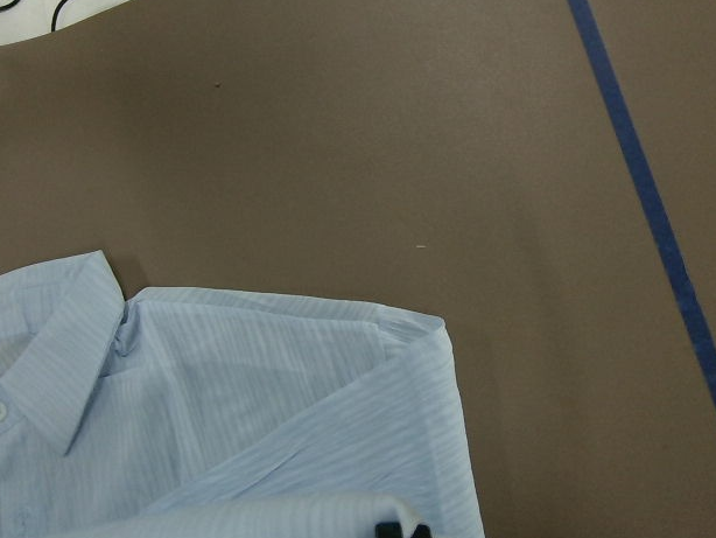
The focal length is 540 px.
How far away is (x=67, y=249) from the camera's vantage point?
340 millimetres

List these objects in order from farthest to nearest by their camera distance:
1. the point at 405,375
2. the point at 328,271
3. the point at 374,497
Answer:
the point at 328,271
the point at 405,375
the point at 374,497

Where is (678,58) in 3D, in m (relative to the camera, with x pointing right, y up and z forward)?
(0.172, 0.113, 0.289)

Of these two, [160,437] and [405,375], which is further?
[160,437]

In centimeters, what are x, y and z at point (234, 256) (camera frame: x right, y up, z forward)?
(-7.3, 0.8, 32.1)

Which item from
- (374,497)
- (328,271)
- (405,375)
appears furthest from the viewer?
(328,271)

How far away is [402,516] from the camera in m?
0.165

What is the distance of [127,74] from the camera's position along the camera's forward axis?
346 mm

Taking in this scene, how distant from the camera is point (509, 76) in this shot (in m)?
0.303

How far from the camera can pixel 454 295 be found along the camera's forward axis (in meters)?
0.296

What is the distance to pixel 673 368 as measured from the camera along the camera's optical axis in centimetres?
27.4

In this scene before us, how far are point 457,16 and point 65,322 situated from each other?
0.974 feet

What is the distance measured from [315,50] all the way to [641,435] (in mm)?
280

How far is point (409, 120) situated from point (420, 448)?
0.182 meters

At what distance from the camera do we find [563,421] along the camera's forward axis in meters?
0.280

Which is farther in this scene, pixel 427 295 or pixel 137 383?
pixel 137 383

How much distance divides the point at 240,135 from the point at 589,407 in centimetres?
24.9

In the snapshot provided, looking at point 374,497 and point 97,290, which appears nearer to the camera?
point 374,497

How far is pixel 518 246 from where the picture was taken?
29.3 cm

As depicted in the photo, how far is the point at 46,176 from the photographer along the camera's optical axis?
0.348m

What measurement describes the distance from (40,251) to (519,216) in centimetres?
29.6

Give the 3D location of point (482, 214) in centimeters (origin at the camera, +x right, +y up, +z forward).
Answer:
(6.9, 3.0, 29.8)

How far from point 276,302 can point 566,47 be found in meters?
0.217
